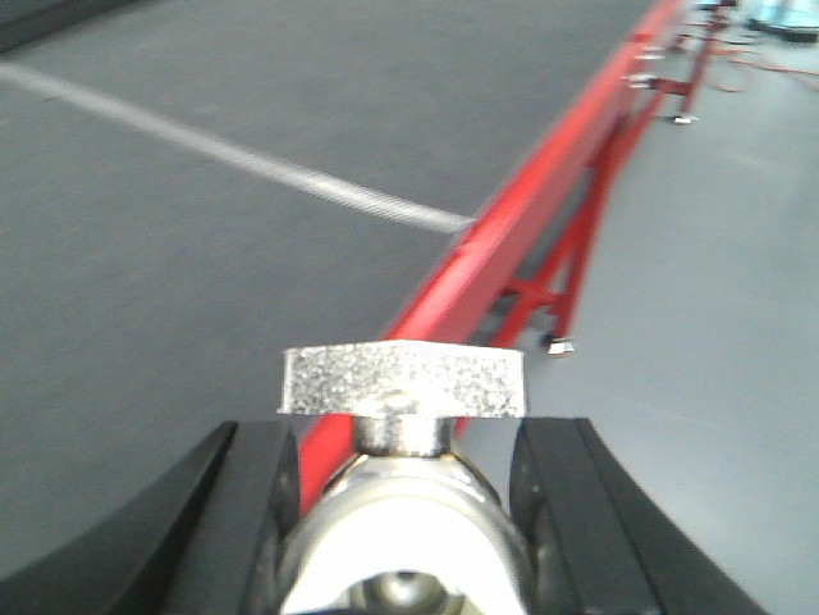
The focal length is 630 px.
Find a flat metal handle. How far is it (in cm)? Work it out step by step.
Location: (403, 379)
Edge pixels: (282, 398), (525, 398)
Span in pixels = 525 - 282 = 243 px
Real span: about 4.6 cm
Depth = focal length * real span / span in pixels = 630 * 4.6 / 243 = 11.9 cm
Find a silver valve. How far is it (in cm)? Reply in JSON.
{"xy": [403, 525], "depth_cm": 9.5}
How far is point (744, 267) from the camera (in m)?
2.474
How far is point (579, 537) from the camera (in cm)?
8.3
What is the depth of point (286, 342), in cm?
51.6
